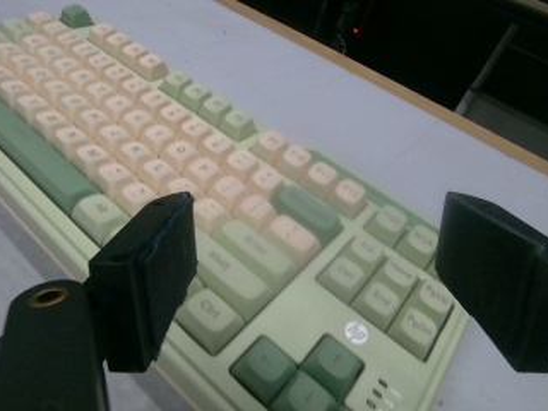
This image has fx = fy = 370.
Q1. Please tell me the depth of the point at (59, 158) as seen from the camera. [inches]
A1. 7.4

Q2. Do you think the point at (9, 170) or the point at (408, 374) is closer to the camera?
A2. point at (408, 374)

Q3. how far is the point at (475, 268) from the point at (408, 374) in real life
[inches]
A3. 3.3

Q4. how far away is the point at (9, 170) from the point at (298, 113)
[inches]
A4. 9.0

Q5. Compare the point at (298, 113) with the point at (341, 326): which one is closer to the camera?
A5. point at (341, 326)

Q6. Do you think the point at (81, 266) or the point at (475, 268) is closer to the camera?
A6. point at (475, 268)

Q7. I need the actual distance from the point at (81, 266) to the point at (341, 326), not the on-screen one. [inches]
A7. 4.4

